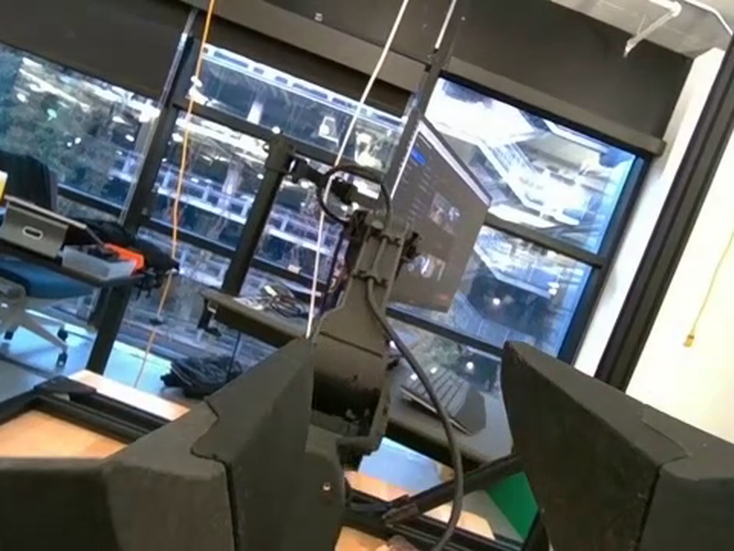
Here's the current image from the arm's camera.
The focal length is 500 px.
> Determine whether the spot at (459, 239) or the spot at (193, 355) is closer to the camera.
spot at (459, 239)
> depth from camera for the spot at (514, 199)
Measure in meters. No need to be exact. Just the number.
3.5
> From where this photo was taken, how far away is the spot at (210, 185) in meters? No need to be exact. Just the number.
3.5
> Say which is more distant from the camera: the spot at (246, 55) or the spot at (676, 371).
spot at (246, 55)
